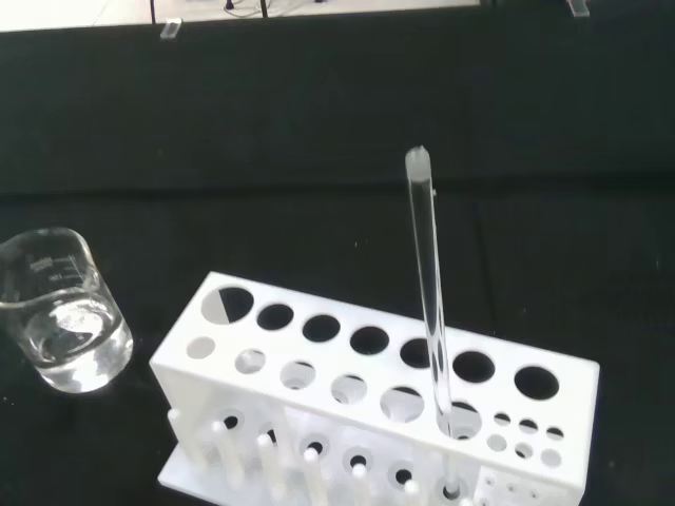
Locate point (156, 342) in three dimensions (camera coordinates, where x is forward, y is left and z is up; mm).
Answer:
(471, 134, -64)

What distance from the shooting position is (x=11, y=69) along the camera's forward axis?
0.769 meters

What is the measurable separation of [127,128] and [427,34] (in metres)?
0.356

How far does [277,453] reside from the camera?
0.380 m

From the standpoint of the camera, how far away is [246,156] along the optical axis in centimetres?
61.9

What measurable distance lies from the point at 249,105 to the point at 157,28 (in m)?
0.229

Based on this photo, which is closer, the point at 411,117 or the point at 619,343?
the point at 619,343

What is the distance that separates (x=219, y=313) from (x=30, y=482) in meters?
0.157

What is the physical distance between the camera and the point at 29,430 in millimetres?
429

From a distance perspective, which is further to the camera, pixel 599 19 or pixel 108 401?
pixel 599 19

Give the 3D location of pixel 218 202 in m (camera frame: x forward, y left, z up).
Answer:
(0.574, 0.108, 0.046)

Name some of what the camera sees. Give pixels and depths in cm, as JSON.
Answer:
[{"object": "rack", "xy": [369, 381], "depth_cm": 33.1}, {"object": "rod", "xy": [431, 306], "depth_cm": 25.3}]

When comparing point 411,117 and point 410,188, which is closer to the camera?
point 410,188

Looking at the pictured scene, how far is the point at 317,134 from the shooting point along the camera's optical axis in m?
0.634

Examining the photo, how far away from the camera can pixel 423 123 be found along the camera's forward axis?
634mm

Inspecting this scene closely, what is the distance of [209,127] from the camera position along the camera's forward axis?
25.87 inches

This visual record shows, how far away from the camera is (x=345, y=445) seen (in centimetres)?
39.9

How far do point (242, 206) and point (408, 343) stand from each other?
265 millimetres
